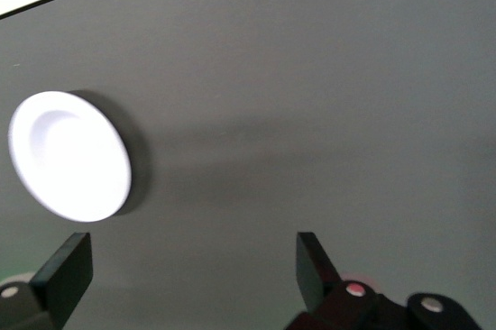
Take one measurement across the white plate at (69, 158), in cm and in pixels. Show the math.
Physical size: about 21.6 cm
Edge pixels: (30, 98), (109, 215)
Apparent size = sqrt((109 - 30)^2 + (215 - 98)^2) = 141 px
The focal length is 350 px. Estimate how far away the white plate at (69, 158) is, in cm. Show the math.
Distance = focal length * physical size / apparent size = 350 * 21.6 / 141 = 53.6 cm
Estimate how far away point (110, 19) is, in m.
0.481
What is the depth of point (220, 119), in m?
0.477
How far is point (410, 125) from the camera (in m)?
0.404
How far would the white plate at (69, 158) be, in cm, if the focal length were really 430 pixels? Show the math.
Distance = focal length * physical size / apparent size = 430 * 21.6 / 141 = 65.9 cm
